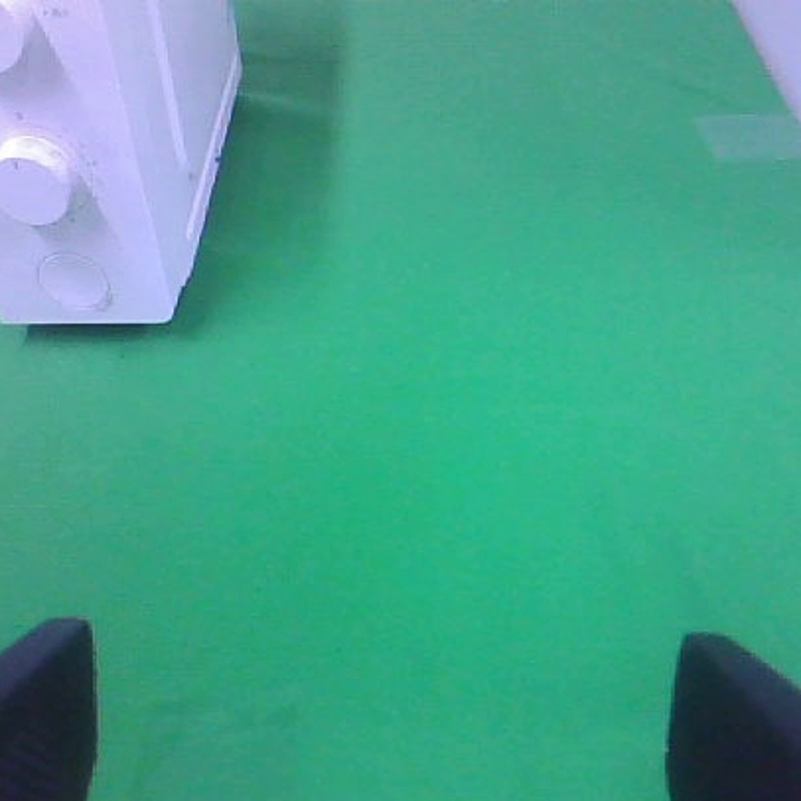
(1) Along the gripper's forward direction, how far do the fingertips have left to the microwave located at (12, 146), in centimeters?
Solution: 35.6 cm.
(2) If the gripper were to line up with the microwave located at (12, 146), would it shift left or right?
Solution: Left.
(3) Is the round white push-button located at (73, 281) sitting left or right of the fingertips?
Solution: Left.
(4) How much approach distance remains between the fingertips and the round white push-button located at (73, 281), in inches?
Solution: 15.5 in.
